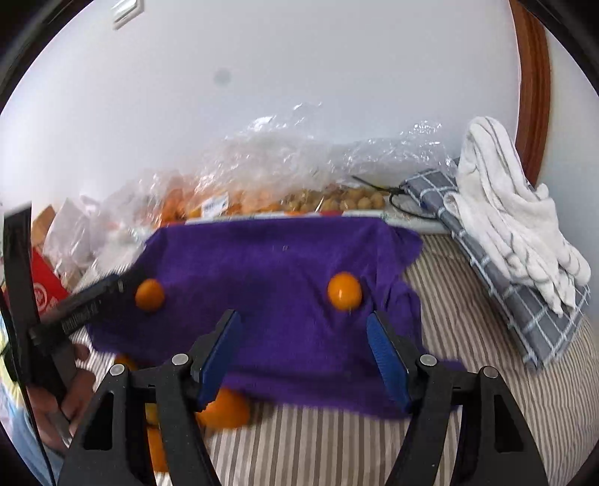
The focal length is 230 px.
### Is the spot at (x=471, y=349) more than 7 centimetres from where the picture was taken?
Yep.

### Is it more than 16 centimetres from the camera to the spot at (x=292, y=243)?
Yep.

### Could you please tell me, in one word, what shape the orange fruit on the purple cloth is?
Round

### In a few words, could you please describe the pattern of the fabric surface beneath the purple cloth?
Beige and grey stripes

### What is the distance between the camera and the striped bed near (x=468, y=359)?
15.5 centimetres.

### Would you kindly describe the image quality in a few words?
Slightly soft and hazy

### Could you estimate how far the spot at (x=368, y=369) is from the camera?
16.4 centimetres.

